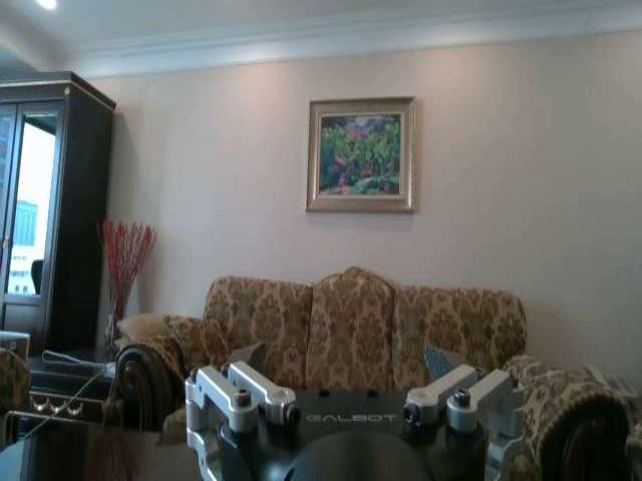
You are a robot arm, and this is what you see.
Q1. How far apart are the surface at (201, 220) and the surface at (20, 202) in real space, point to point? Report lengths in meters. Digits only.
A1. 1.330

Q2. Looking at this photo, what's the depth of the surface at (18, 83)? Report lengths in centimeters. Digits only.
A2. 248.6

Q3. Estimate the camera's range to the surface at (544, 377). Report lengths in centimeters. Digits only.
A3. 141.6

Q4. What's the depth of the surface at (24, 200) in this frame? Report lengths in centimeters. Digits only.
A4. 244.5

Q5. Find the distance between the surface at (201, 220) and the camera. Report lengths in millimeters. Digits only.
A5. 2587

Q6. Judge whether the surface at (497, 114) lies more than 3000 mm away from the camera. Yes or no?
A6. no

